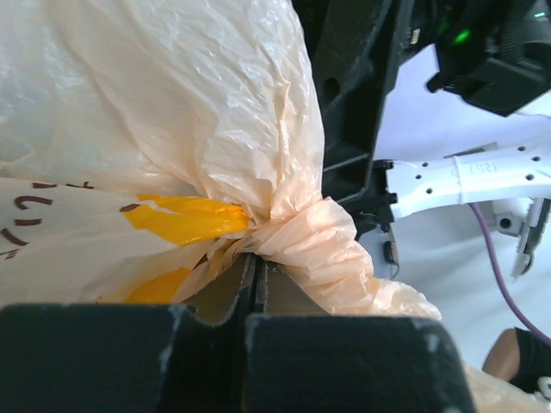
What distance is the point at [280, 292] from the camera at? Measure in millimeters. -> About 88 millimeters from the camera.
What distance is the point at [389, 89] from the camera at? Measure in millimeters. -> About 134 millimeters from the camera.
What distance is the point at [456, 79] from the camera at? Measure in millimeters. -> About 204 millimeters from the camera.
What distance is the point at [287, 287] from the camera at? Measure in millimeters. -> About 92 millimeters from the camera.
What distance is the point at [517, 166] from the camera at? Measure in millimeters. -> About 378 millimeters from the camera.
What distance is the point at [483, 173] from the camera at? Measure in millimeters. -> About 389 millimeters from the camera.
